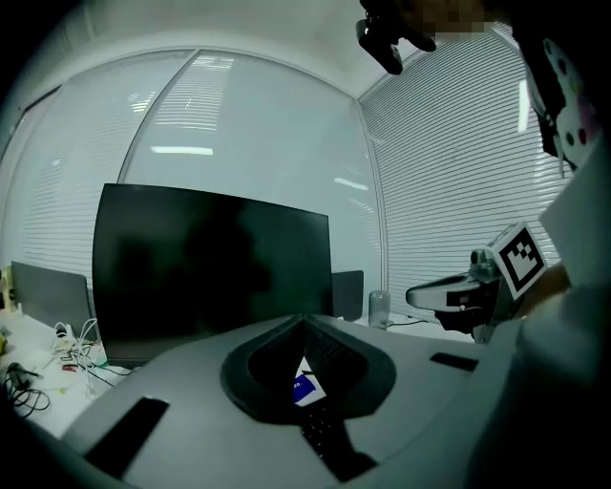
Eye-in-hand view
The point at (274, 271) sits 13.8 inches from the camera.
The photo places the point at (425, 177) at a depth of 22.3 inches.
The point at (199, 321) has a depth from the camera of 9.1 inches.
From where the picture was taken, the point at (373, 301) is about 16.9 inches away.
